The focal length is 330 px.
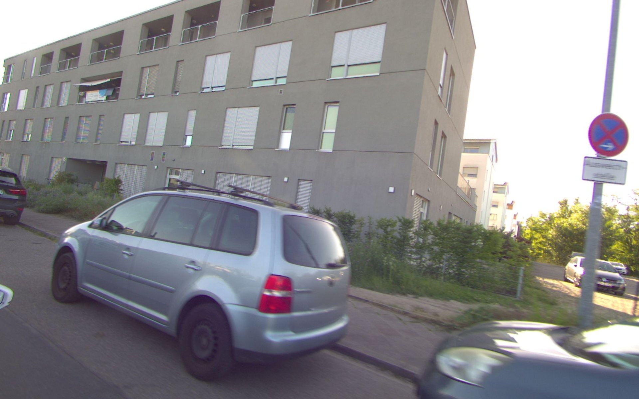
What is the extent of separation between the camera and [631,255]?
5053cm

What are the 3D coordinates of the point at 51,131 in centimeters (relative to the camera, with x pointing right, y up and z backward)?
(-2776, 767, -3388)

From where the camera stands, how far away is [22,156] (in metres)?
37.2

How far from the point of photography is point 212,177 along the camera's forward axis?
67.5 ft

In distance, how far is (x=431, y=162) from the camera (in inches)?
682

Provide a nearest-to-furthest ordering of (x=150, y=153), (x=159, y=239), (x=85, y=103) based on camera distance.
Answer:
(x=159, y=239), (x=150, y=153), (x=85, y=103)

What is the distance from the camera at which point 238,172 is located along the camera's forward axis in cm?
1949

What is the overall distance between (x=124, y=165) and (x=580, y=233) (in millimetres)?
45938

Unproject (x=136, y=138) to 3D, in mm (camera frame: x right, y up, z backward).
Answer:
(-14325, 5227, -25490)

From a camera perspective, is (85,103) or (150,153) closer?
(150,153)

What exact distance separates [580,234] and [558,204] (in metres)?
9.11

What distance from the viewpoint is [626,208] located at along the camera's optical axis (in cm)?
5298

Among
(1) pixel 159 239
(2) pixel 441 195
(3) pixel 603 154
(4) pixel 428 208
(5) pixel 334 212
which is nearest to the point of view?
(1) pixel 159 239

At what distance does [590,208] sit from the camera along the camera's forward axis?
37.1 m

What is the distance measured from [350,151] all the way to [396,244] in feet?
19.6

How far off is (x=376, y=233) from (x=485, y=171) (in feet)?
120

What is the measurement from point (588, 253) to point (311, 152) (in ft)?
124

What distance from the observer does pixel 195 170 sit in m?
21.5

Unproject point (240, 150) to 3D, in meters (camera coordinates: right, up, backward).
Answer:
(-4.78, 3.32, -19.52)

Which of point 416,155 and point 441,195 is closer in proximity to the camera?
point 416,155

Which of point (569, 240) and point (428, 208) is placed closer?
point (428, 208)

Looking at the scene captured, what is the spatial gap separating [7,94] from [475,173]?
61533mm

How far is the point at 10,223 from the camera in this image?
9504 millimetres
